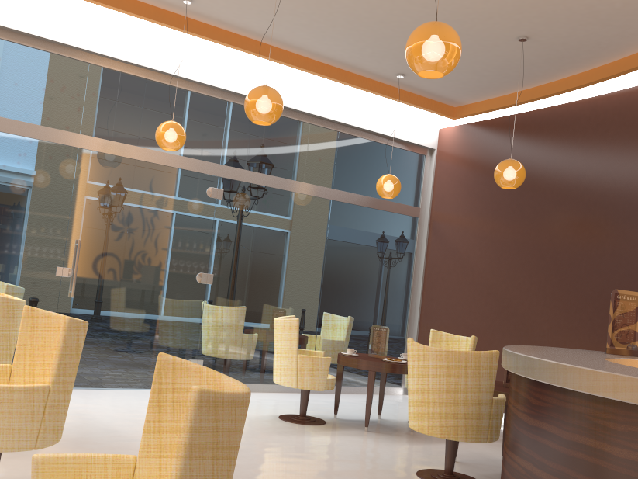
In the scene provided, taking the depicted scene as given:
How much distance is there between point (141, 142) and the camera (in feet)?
24.6

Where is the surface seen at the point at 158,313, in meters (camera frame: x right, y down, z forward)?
(-1.79, 0.82, 7.59)

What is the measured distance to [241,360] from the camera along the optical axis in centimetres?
818

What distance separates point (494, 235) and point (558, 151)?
1299 millimetres

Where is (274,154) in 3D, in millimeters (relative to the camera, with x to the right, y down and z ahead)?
(-554, -1046, 8449)

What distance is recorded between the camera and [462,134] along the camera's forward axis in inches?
375

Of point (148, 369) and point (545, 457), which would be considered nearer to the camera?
point (545, 457)

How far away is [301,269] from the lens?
8.68 m

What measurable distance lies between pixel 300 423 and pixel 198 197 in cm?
285

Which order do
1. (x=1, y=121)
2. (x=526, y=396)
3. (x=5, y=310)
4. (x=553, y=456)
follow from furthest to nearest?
1. (x=1, y=121)
2. (x=5, y=310)
3. (x=526, y=396)
4. (x=553, y=456)

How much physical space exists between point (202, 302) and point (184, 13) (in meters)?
3.16

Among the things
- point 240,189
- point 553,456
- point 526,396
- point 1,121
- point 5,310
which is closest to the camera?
point 553,456

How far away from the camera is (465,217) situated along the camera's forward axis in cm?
927

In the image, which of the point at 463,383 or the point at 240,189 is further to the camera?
the point at 240,189

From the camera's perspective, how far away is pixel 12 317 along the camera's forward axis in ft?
15.6

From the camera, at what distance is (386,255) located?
9476 mm

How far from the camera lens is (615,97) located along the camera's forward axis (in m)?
7.57

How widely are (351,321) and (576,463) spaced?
6.35 meters

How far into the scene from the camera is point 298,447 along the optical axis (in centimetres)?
562

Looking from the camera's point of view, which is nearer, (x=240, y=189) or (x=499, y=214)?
(x=240, y=189)

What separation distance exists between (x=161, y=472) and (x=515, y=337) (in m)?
6.78

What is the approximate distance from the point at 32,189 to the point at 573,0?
17.5 feet

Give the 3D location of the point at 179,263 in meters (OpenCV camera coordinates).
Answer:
(-1.58, 0.27, 7.73)
